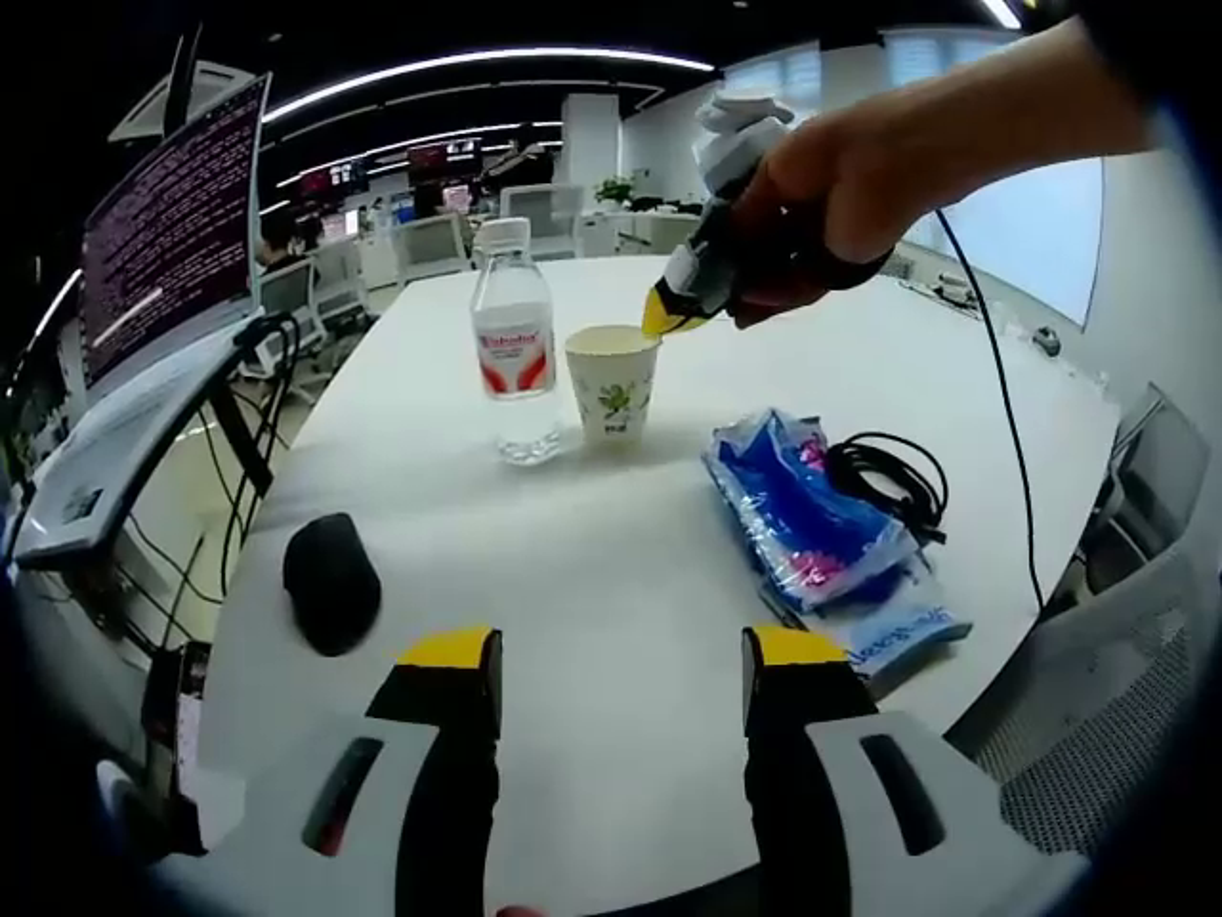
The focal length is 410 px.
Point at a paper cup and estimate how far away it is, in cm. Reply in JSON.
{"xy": [613, 358], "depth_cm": 26.1}
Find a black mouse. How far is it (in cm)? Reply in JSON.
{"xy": [333, 583], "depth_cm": 18.0}
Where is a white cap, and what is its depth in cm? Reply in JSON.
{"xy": [499, 234], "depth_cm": 21.1}
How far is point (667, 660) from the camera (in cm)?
17.9
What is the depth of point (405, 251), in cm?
199.2
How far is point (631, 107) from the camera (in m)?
4.684
